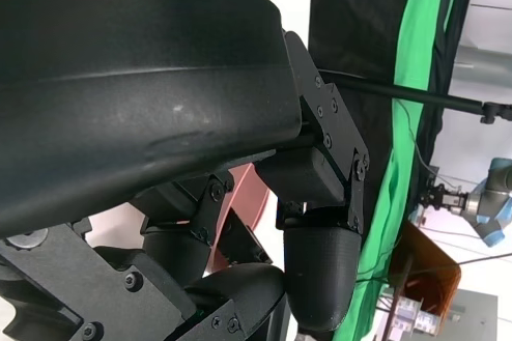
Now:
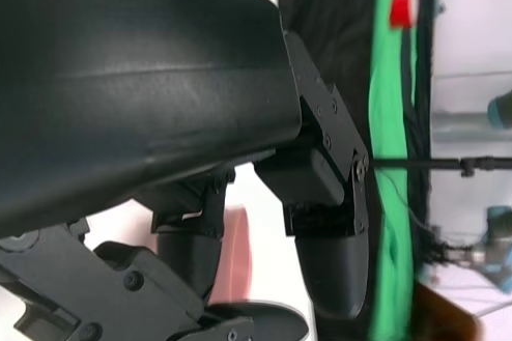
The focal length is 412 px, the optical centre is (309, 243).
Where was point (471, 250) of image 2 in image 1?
[465, 197]
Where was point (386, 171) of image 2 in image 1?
[403, 102]
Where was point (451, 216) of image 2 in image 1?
[454, 159]
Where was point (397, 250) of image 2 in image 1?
[396, 186]
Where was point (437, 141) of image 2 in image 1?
[457, 77]
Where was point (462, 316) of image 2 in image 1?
[443, 261]
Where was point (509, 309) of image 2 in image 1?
[486, 260]
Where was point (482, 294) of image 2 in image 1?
[465, 242]
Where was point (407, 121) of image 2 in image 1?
[435, 51]
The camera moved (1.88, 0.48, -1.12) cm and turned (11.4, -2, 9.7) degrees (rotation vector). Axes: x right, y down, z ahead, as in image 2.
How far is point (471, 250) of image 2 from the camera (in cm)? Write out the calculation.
Same point in image 1: (465, 197)
Lens distortion: small
Corrected for the turn = (465, 197) rotated by (-11.4, 2, -9.7) degrees = (477, 252)
Parallax in x = 477 - 471 = 6 px, too small to triangulate
Estimated depth ≈ 133.4 cm
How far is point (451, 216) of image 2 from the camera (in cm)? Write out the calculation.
Same point in image 1: (454, 159)
Lens distortion: small
Corrected for the turn = (454, 159) rotated by (-11.4, 2, -9.7) degrees = (457, 217)
Parallax in x = 457 - 451 = 6 px, too small to triangulate
Estimated depth ≈ 204.0 cm
